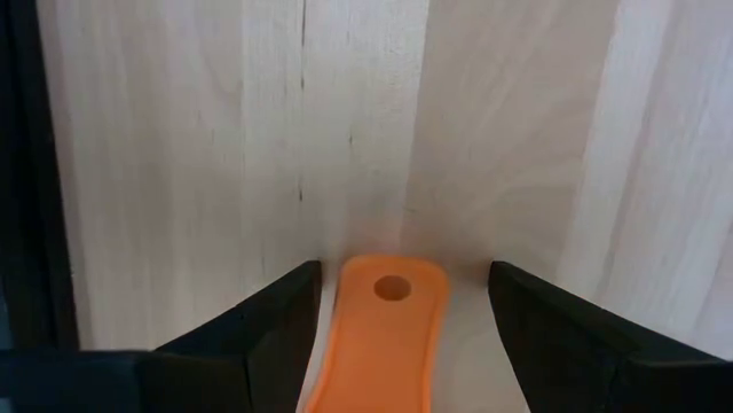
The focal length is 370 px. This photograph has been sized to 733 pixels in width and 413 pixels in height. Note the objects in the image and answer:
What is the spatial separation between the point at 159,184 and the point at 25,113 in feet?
0.120

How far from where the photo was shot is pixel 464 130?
9.9cm

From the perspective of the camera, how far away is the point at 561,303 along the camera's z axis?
77 mm

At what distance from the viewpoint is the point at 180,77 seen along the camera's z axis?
0.097 m

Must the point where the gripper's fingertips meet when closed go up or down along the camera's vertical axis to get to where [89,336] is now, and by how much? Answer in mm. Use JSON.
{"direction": "down", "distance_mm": 21}

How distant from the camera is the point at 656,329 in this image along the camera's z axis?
11.2cm

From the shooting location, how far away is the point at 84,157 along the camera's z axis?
0.339 feet

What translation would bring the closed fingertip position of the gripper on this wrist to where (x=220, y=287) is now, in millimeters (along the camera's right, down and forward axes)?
(-55, 4, 3)

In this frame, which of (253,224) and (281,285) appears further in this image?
(253,224)

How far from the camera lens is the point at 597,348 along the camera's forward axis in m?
0.062

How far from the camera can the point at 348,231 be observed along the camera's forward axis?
10.7cm

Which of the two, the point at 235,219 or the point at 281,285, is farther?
the point at 235,219

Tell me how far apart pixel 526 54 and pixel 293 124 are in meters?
0.063

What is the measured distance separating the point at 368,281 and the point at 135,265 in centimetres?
7.1

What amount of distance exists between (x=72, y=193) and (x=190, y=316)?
0.049m

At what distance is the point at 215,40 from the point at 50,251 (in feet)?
0.254

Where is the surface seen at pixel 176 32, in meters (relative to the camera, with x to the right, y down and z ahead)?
(-0.050, -0.046, 0.095)

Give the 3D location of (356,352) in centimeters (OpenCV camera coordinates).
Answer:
(-0.4, 4.0, 10.4)

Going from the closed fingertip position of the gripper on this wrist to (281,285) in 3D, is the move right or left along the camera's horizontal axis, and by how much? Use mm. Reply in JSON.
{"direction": "left", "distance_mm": 31}

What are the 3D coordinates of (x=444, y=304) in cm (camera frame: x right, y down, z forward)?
(2.1, 2.7, 10.6)

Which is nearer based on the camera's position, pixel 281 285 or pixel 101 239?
pixel 281 285

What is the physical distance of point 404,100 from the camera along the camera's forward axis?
0.098 meters

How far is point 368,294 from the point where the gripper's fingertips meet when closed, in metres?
0.013

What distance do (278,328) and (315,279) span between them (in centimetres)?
2.7

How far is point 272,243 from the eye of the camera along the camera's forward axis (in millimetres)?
108
